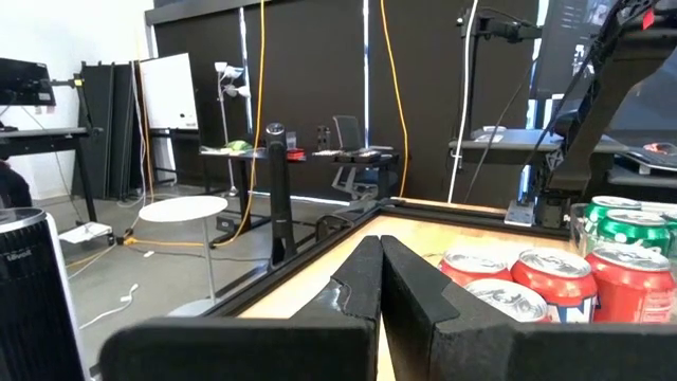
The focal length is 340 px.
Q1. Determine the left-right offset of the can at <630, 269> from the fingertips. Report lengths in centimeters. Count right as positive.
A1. +24.0

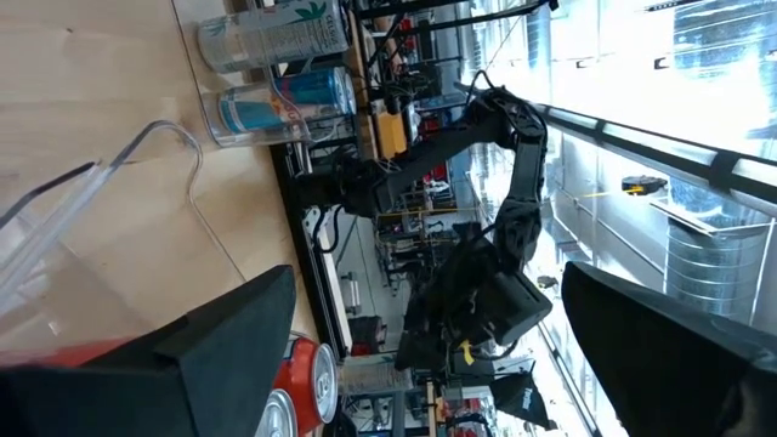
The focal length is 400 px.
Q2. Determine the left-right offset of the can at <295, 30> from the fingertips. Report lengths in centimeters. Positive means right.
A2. -9.4

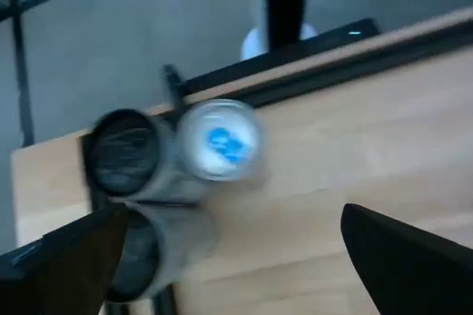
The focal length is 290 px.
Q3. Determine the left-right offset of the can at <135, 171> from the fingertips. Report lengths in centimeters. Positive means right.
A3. -4.7

